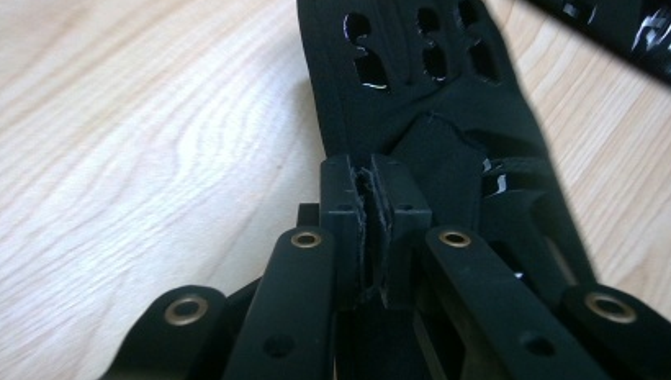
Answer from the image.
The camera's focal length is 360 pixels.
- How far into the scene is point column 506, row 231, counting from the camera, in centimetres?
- 11.8 cm.
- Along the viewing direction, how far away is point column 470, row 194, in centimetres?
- 12.3 cm.
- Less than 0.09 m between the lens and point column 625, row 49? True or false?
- False.
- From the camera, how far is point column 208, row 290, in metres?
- 0.065 m.
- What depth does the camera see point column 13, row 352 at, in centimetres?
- 10.1 cm.
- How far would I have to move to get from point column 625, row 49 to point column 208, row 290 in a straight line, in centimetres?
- 22.3 cm.
